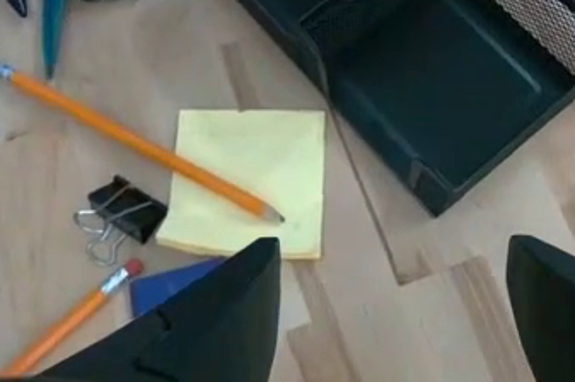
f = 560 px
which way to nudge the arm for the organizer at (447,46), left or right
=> right
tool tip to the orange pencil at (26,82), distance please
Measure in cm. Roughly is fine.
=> 27 centimeters
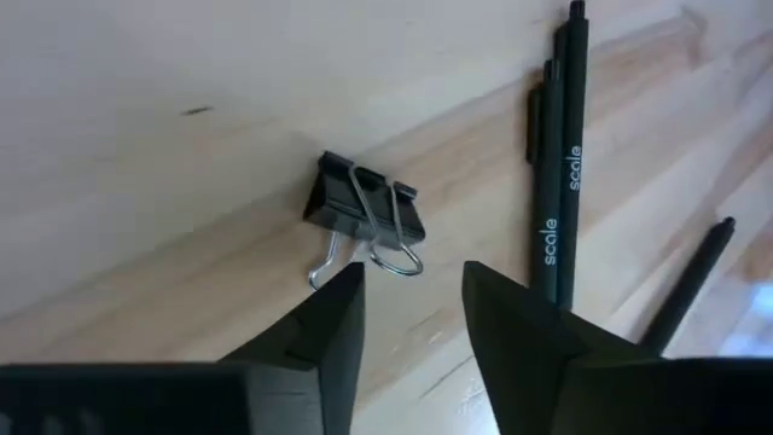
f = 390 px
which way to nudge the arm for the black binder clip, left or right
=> left
